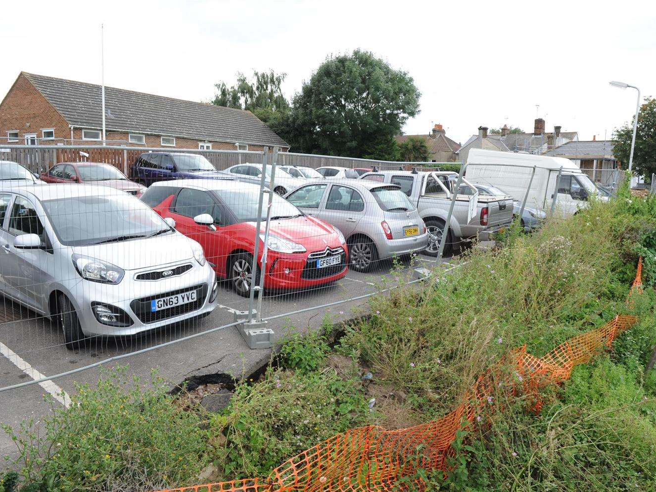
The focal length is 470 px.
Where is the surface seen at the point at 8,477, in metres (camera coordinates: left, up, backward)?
(1.75, -1.27, -2.58)

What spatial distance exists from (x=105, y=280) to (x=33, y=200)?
100 cm

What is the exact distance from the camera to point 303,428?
12.5ft

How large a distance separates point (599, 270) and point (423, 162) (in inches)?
133

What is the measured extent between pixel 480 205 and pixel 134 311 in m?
7.74

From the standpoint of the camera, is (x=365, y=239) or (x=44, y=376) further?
(x=365, y=239)

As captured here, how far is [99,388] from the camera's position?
314 centimetres

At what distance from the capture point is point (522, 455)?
3723 mm

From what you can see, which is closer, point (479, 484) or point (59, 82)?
point (479, 484)

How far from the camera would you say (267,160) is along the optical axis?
16.4ft

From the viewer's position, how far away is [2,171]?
3842 millimetres

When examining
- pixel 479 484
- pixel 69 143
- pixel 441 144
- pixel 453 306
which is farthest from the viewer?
pixel 441 144

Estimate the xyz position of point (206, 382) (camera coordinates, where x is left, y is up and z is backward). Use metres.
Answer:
(1.12, -1.25, -4.32)

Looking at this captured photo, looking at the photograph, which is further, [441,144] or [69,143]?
[441,144]

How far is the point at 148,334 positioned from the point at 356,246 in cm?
352

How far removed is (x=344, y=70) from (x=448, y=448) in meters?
35.4

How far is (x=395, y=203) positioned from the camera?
26.8 feet

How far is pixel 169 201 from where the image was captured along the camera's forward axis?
20.8ft

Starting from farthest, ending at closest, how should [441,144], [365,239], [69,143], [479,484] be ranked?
1. [441,144]
2. [69,143]
3. [365,239]
4. [479,484]

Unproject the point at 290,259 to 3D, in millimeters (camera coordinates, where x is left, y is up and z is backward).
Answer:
(453, -161, -5655)

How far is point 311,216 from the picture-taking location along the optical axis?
6917 millimetres

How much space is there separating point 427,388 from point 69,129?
26008 millimetres

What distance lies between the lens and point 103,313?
4.24 metres
